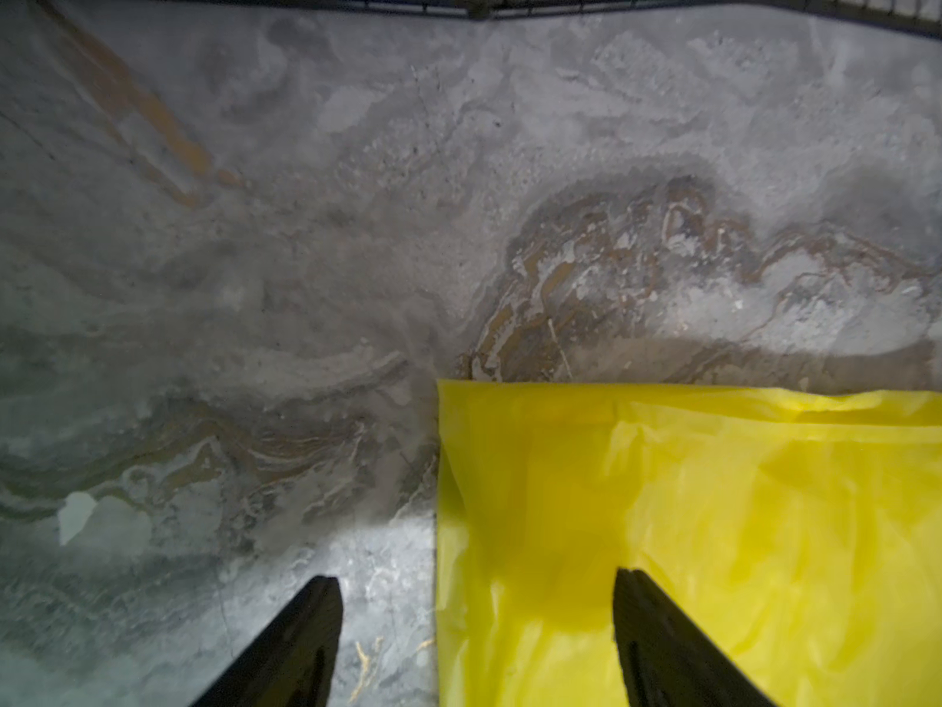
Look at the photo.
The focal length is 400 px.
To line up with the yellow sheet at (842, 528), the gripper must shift right.
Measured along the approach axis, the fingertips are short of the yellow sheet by 3.8 cm.
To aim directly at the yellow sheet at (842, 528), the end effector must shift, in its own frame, down.
